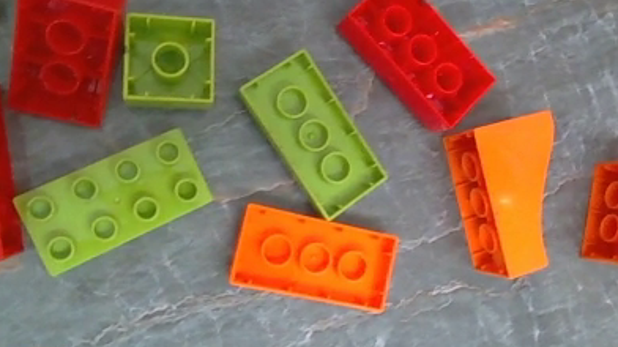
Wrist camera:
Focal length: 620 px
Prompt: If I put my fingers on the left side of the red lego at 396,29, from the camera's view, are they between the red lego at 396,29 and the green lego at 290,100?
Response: yes

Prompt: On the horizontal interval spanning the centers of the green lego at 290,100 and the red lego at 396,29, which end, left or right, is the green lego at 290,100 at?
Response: left

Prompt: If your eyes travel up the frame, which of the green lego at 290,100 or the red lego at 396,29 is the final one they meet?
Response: the red lego

